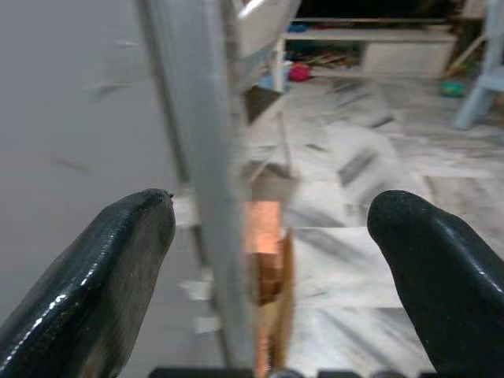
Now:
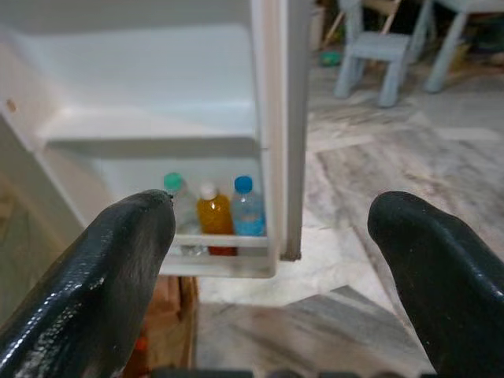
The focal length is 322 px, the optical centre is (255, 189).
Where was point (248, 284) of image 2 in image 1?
[341, 279]
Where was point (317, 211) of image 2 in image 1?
hidden
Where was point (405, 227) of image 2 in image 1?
on the gripper
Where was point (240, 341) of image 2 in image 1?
[327, 327]
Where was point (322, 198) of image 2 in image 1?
hidden
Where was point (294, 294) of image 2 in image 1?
[386, 300]
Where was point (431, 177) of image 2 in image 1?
out of view
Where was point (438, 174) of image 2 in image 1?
out of view
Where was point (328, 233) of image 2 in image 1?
hidden
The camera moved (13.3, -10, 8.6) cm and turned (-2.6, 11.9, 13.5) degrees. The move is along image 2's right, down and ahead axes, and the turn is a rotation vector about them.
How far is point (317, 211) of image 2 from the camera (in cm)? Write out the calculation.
In image 1: hidden, so can't triangulate
Depth by eye ≈ 116.4 cm
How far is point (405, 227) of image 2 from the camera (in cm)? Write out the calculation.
In image 1: it moves with the camera, so can't triangulate
Depth by eye ≈ 8.6 cm
